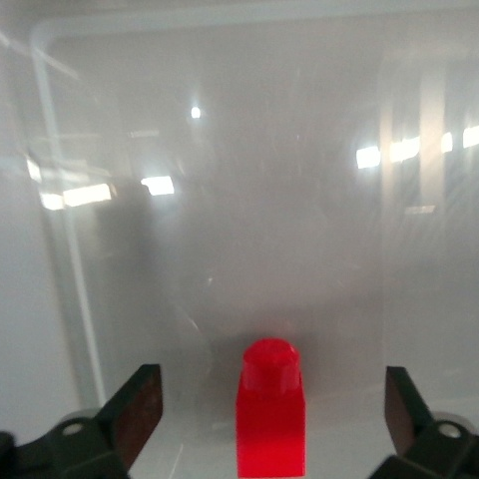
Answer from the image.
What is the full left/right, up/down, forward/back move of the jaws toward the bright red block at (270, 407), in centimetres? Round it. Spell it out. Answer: left by zero centimetres, down by one centimetre, forward by zero centimetres
